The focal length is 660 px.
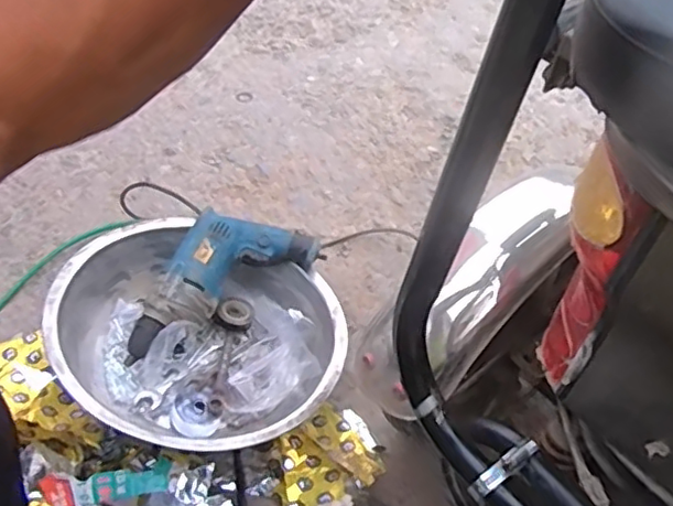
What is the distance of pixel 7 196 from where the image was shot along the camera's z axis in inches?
45.33

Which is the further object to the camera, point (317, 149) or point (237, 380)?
point (317, 149)

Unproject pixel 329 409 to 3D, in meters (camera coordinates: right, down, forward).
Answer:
(-0.009, 0.211, 0.884)

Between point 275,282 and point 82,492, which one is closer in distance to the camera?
point 82,492

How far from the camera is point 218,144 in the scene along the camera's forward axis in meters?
1.276

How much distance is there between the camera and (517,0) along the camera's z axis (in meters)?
0.329

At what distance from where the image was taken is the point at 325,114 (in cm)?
138.1

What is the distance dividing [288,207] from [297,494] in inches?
21.77

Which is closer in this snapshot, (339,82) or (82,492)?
(82,492)

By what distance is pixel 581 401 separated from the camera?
54.9 cm

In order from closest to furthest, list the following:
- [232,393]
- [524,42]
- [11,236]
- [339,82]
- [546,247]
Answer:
[524,42]
[546,247]
[232,393]
[11,236]
[339,82]

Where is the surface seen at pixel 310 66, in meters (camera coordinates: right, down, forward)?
(-0.061, -0.428, 1.519)

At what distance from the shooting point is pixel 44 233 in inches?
43.03

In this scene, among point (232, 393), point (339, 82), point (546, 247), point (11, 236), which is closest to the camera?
point (546, 247)

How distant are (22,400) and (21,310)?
170mm

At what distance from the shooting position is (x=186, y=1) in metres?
0.281

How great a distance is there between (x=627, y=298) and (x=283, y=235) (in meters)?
0.574

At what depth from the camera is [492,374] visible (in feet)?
2.460

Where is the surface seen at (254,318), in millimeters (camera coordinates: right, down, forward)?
(-120, 95, 959)

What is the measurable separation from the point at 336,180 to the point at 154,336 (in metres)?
0.518

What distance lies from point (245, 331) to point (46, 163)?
1.841 ft

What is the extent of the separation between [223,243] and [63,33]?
25.70 inches

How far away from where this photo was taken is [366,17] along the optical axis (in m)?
1.725
